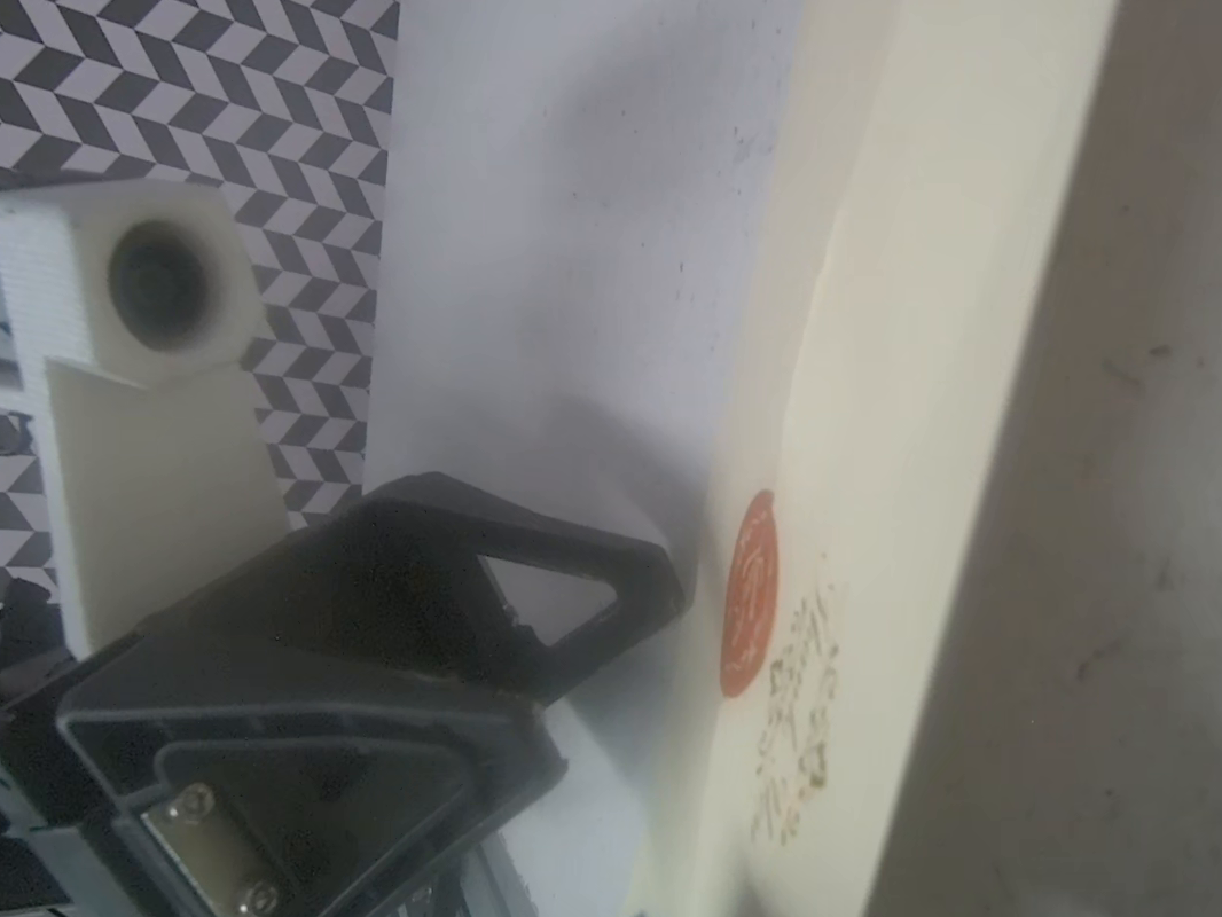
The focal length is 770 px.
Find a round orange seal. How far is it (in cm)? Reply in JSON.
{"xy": [760, 608], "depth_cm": 10.8}
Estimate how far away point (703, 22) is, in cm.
16.3
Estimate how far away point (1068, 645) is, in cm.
8.9
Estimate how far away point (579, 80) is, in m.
0.220
